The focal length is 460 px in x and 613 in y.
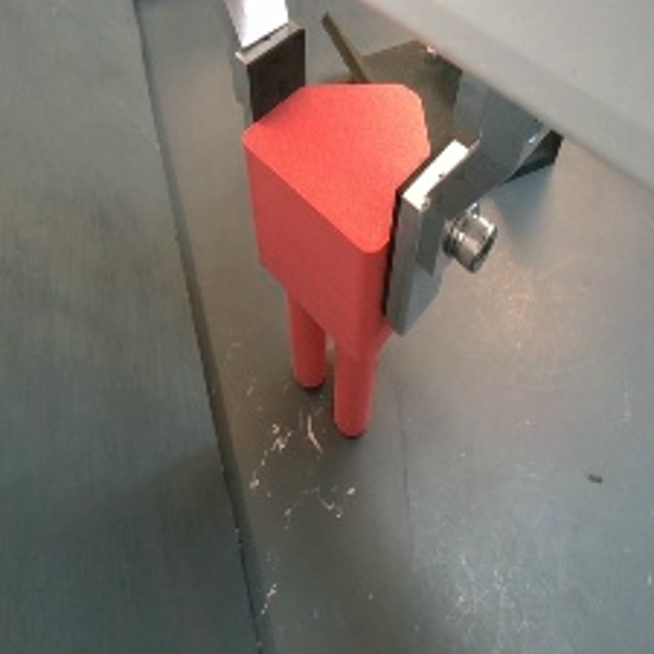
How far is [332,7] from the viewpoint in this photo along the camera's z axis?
369 millimetres

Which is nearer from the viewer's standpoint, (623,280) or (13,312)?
(13,312)

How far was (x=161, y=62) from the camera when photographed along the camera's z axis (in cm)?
34.3

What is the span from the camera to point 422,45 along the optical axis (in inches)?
12.86

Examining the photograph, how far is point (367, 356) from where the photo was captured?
0.513 feet

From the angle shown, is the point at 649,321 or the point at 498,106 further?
the point at 649,321

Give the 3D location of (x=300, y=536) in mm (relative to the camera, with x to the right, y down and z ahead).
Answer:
(-11, 63, 183)

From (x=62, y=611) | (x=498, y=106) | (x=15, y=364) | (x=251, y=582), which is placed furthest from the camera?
(x=251, y=582)

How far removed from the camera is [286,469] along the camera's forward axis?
19.6cm

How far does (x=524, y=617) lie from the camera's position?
0.549ft

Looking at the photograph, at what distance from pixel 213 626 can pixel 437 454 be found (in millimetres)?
103

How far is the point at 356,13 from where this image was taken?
1.193 ft

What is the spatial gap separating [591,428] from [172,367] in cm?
18.3

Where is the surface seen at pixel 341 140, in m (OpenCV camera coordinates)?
(0.004, -0.043, 0.138)

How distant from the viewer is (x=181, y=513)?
16.0cm

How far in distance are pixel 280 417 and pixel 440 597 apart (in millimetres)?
86

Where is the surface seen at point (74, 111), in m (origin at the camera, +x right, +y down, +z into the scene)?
(-0.138, -0.088, 0.240)

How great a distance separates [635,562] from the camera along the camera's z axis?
17.5 centimetres

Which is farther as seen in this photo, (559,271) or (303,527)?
(559,271)

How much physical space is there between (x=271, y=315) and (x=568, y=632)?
0.160 metres

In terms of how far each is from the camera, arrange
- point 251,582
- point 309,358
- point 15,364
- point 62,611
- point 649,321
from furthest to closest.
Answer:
point 649,321 → point 309,358 → point 251,582 → point 15,364 → point 62,611

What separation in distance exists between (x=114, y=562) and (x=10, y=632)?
0.029m

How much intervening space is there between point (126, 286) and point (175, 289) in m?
0.027
